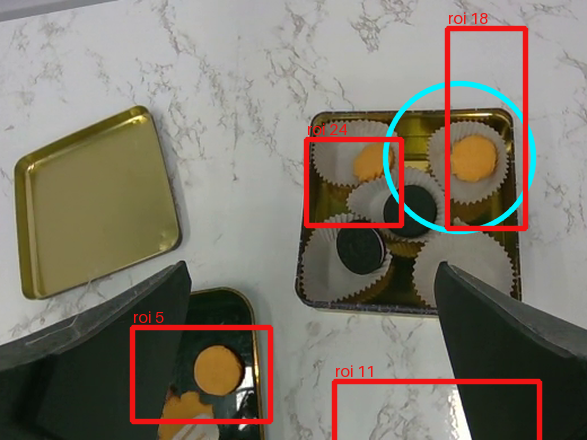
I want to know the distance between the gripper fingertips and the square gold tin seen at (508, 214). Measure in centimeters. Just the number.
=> 26.1
